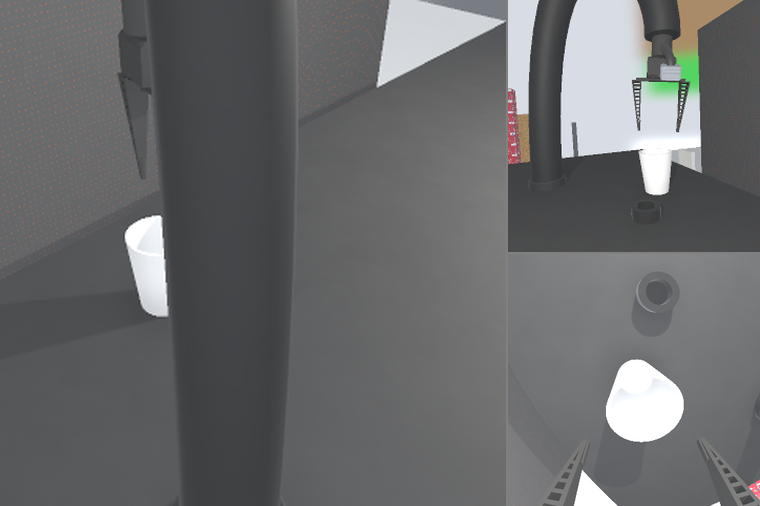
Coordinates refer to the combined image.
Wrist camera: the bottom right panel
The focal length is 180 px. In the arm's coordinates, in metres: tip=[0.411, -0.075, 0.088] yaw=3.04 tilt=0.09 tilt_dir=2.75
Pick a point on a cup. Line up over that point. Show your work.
Cup: pixel (643, 403)
Where the gripper would land: (630, 378)
Error right in the picture: about 0.015 m
Error up in the picture: about -0.027 m
Picture right, in the arm's axes = (cos(yaw), sin(yaw)) = (cos(3.04), sin(3.04)) = (-0.995, 0.101)
Picture up, in the arm's axes = (-sin(yaw), cos(yaw)) = (-0.101, -0.995)
Move = error right * picture right + error up * picture up = 0.015 * (-0.995, 0.101) + (-0.027) * (-0.101, -0.995) = (-0.012, 0.028) m
Target = tip + move = (0.411, -0.075) + (-0.012, 0.028) = (0.399, -0.047) m
Length of the move = sqrt((-0.012)^2 + 0.028^2) = 0.030 m
Lined up before moving (within 0.02 m)? 0.030 >= 0.02, so no
